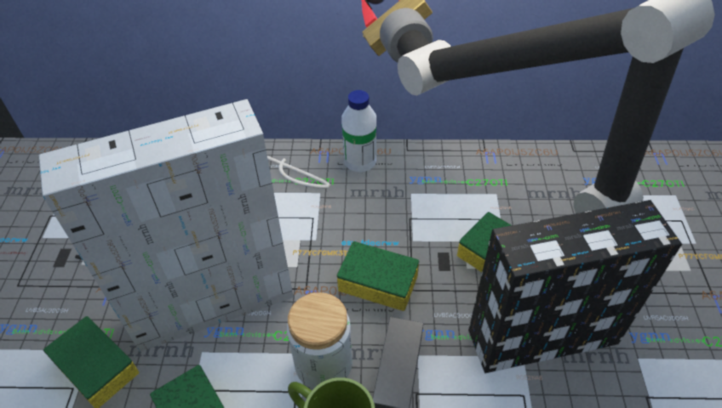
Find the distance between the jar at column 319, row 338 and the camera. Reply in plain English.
Around 63.7 centimetres.
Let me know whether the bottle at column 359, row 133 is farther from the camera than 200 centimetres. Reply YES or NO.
NO
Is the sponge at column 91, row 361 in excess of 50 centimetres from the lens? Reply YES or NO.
YES
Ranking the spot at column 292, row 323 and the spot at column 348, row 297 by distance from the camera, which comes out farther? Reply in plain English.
Looks like the spot at column 348, row 297.
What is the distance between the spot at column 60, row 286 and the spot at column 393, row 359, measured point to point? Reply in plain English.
I'd say 46.7 centimetres.
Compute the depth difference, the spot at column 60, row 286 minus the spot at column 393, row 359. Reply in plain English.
Roughly 11.3 centimetres farther from the camera.
